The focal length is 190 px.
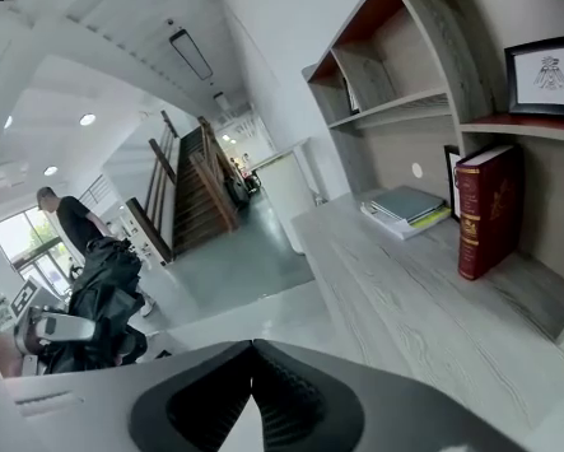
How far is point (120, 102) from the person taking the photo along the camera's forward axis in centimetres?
284.8

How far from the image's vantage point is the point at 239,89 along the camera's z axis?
153.97 inches

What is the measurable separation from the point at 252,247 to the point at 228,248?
1.456 ft

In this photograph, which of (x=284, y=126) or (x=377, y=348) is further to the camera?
(x=284, y=126)

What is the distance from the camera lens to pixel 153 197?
334.6 cm

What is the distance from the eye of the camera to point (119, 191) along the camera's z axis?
2.61 metres

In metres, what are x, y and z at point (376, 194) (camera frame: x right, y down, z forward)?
(0.432, -0.151, 0.858)

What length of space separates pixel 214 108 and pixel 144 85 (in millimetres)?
2533

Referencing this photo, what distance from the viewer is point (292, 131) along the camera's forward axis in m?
2.20

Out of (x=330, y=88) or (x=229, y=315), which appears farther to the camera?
(x=229, y=315)

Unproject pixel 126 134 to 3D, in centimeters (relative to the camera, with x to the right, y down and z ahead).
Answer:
(-333.6, -216.5, 331.5)

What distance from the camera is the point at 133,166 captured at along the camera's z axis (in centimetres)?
312.7

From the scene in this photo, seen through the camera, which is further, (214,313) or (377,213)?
(214,313)

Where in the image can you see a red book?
(484, 211)

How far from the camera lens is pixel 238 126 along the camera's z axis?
4628 millimetres

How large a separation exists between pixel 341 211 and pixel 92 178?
5201 mm

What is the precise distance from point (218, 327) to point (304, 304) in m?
0.70

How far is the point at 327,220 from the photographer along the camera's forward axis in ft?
2.71
